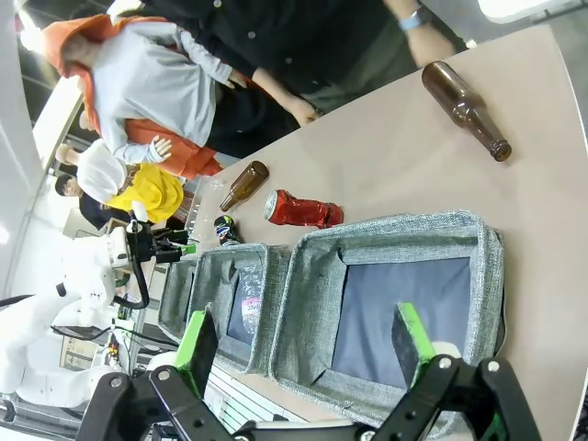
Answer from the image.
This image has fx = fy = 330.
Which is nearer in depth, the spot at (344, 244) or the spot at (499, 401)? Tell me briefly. The spot at (499, 401) is closer to the camera.
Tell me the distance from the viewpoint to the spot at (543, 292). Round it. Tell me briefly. About 27 cm.
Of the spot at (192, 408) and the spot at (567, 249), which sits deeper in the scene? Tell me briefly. Looks like the spot at (567, 249).
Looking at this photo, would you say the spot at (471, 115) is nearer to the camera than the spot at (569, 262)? No.
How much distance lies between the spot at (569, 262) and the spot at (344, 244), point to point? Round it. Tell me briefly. ~31 cm
